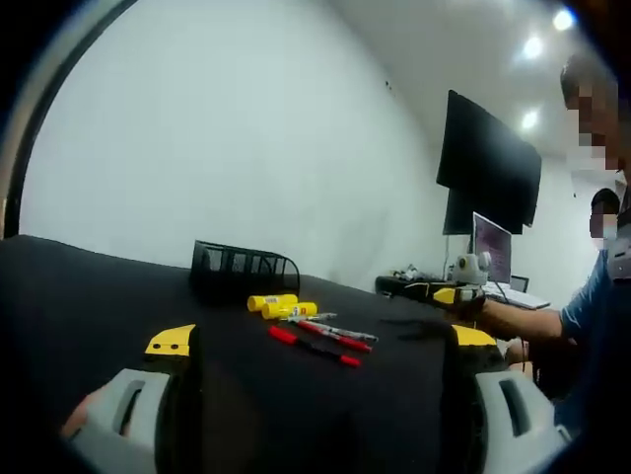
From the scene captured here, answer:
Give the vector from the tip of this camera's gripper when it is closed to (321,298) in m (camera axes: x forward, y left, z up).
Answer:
(0.441, -0.007, -0.123)

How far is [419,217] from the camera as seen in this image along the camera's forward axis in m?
1.876

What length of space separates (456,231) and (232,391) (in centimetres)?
134.9

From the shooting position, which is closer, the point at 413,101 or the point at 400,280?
the point at 400,280

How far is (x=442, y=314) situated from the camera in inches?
22.89

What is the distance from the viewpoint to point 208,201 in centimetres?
56.7

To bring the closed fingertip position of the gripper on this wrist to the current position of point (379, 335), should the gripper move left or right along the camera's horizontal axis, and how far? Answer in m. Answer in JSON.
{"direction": "right", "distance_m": 0.115}

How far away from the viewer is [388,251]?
4.822 ft

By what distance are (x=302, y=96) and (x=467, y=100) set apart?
2.255ft

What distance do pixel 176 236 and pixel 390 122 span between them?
1.542 meters

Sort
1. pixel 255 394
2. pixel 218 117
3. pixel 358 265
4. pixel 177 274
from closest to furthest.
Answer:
1. pixel 255 394
2. pixel 177 274
3. pixel 218 117
4. pixel 358 265

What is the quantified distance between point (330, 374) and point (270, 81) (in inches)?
35.49

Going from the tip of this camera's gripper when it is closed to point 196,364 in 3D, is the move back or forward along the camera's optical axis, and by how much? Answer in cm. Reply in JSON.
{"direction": "back", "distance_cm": 5.4}

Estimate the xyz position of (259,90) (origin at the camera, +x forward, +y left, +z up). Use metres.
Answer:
(0.611, 0.225, 0.541)

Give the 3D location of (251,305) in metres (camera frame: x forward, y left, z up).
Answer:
(0.355, 0.126, -0.127)

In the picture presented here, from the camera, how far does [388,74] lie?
1.336 m

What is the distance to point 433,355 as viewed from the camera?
27.5 centimetres

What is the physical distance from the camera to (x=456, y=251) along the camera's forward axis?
211.6cm

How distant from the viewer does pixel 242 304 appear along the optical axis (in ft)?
1.238

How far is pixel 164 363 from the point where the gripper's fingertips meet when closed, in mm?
93

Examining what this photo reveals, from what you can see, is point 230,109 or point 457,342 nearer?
point 457,342

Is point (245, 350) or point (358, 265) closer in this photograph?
point (245, 350)

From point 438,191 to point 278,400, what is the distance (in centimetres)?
271.1

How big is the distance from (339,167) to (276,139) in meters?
0.379

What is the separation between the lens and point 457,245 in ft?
6.936

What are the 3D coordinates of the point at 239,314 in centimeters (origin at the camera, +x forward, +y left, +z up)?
(32.4, 14.1, -13.5)

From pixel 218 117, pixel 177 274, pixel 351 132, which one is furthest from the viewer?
pixel 351 132
